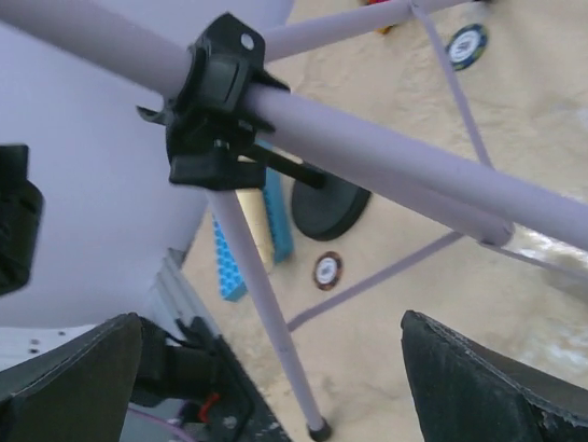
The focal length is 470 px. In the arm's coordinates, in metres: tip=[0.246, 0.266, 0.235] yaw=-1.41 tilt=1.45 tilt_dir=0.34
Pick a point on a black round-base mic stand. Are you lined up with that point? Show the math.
Black round-base mic stand: pixel (329, 202)
Spot straight below the gripper: (583, 430)
Error right in the picture ≈ -0.149 m
Error up in the picture ≈ 0.240 m
Picture right, in the arm's axes = (cos(yaw), sin(yaw)) = (cos(-1.41), sin(-1.41)) = (0.160, -0.987)
Picture up, in the arm's axes = (-sin(yaw), cos(yaw)) = (0.987, 0.160)
Move = error right × picture right + error up × picture up = -0.149 × (0.160, -0.987) + 0.240 × (0.987, 0.160) = (0.213, 0.185) m
Goal = tip + move = (0.246, 0.266) + (0.213, 0.185) = (0.459, 0.451) m
Length of the move = √(0.213² + 0.185²) = 0.282 m
Lined up (within 0.02 m)? 0.282 ≥ 0.02, so no
